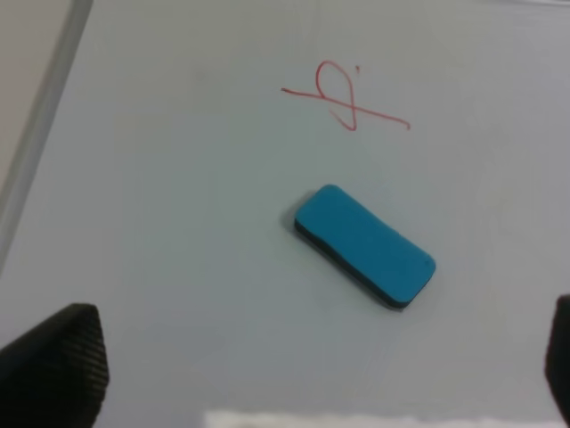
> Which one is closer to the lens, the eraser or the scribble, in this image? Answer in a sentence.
Between the scribble and the eraser, the nearer to the camera turns out to be the eraser.
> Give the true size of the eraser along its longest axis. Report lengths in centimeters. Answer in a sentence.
The estimated length of the eraser is 10.8 cm.
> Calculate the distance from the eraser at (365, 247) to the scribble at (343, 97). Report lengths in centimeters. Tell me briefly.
Straight-line distance, the eraser to the scribble: 15.0 cm.
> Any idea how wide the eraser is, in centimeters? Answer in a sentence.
Width-wise, the eraser comes in at 4.7 cm.
